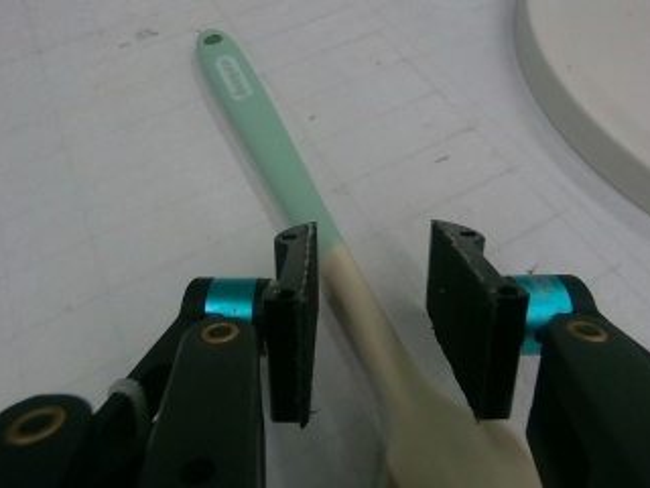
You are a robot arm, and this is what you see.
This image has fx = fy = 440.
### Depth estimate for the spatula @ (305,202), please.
approximately 0.124 m

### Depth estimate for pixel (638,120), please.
approximately 0.121 m

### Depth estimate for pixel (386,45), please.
approximately 0.163 m

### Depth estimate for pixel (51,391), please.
approximately 0.103 m

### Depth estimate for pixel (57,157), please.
approximately 0.142 m

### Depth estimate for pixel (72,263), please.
approximately 0.121 m

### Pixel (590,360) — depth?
approximately 0.059 m

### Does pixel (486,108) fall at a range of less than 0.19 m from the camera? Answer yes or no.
yes

